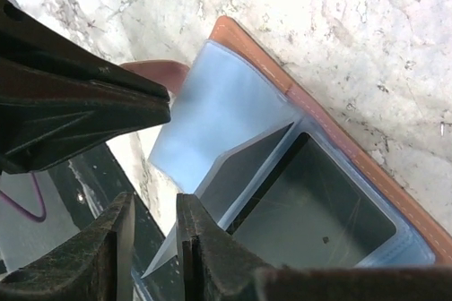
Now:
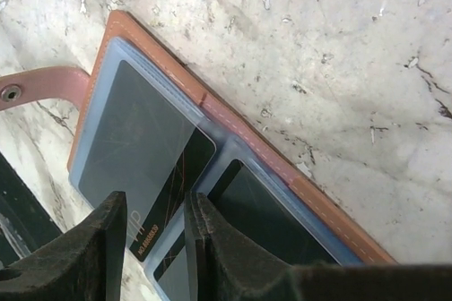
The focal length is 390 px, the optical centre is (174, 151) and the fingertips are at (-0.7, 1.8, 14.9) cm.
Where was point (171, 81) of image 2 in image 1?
[262, 73]
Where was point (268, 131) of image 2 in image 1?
[350, 122]
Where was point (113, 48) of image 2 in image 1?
[213, 46]
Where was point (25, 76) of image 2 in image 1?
[135, 66]
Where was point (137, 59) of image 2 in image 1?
[234, 55]
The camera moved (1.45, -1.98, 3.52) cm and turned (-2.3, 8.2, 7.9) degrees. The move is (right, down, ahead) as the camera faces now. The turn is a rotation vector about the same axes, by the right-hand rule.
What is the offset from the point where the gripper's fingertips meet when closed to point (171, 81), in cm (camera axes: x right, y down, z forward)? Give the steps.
In image 1: (262, 73)
Lens distortion: small
Corrected for the turn = (262, 73) rotated by (2.3, -8.2, -7.9) degrees = (193, 51)
Shift in y = 51 - 81 = -30 px
Pixels from centre = 51 - 151 = -100 px
Depth = (focal length * move down - pixels from centre * move ahead) / shift = (390 * (-1.98) - (-100) * 3.52) / (-30) = (-772.2 - (-352)) / (-30) = -420.2 / (-30) = 14.0 cm
Right of the camera = (x - centre x) * depth / focal length = (171 - 174) * 14.0 / 390 = -0.1 cm
Down from the camera = (y - centre y) * depth / focal length = (81 - 151) * 14.0 / 390 = -2.5 cm
Offset = (right, down, depth) - fingertips = (-0.1, -2.5, 14.0) - (-0.7, 1.8, 14.9) = (0.6, -4.3, -0.9) cm
Is that point where the fingertips would close? no
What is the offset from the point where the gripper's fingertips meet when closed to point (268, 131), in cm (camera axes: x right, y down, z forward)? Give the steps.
In image 1: (350, 122)
Lens distortion: small
Corrected for the turn = (350, 122) rotated by (2.3, -8.2, -7.9) degrees = (281, 89)
Shift in y = 89 - 131 = -42 px
Pixels from centre = 89 - 151 = -62 px
Depth = (focal length * move down - pixels from centre * move ahead) / shift = (390 * (-1.98) - (-62) * 3.52) / (-42) = (-772.2 - (-218.24)) / (-42) = -553.96 / (-42) = 13.2 cm
Right of the camera = (x - centre x) * depth / focal length = (268 - 174) * 13.2 / 390 = 3.2 cm
Down from the camera = (y - centre y) * depth / focal length = (131 - 151) * 13.2 / 390 = -0.7 cm
Offset = (right, down, depth) - fingertips = (3.2, -0.7, 13.2) - (-0.7, 1.8, 14.9) = (3.9, -2.5, -1.7) cm
Is that point where the fingertips would close? no
